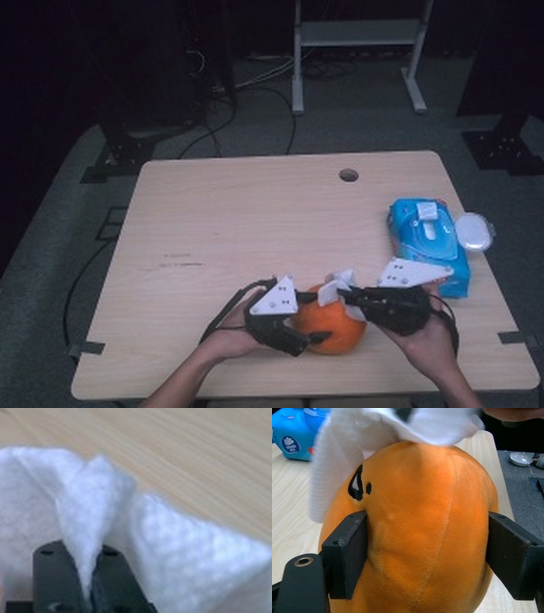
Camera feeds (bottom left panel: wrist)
- d(the white wipe at [78, 517], point [82, 523]) (inches): 0.1
- the white wipe at [78, 517] depth estimate (inches): 4.1
- viewer distance to point [258, 511] (inches): 12.8
- straight-line distance point [240, 544] to point [119, 511] (inches): 1.1
- depth reading for point [82, 523] (inches): 4.0
- point [240, 544] z-depth (inches): 4.2
- point [136, 443] camera range (inches): 14.7
